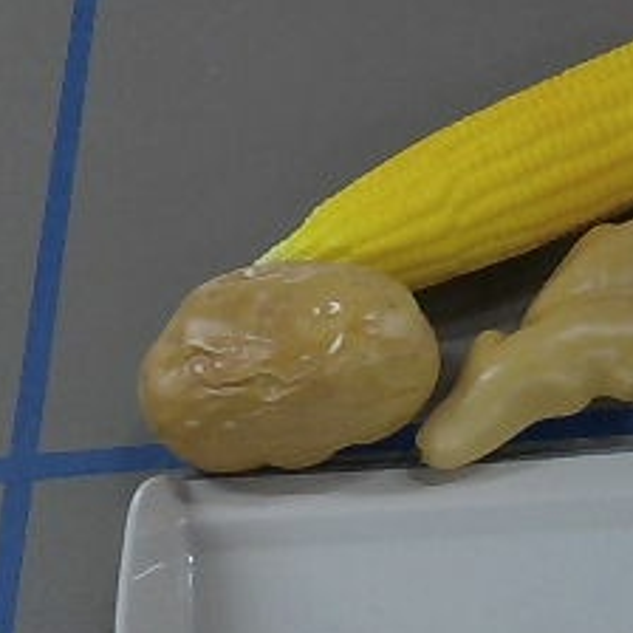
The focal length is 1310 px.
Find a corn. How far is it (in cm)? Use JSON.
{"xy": [558, 142], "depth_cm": 40.7}
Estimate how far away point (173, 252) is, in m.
0.48
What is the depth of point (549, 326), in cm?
39.1
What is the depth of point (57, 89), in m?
0.53
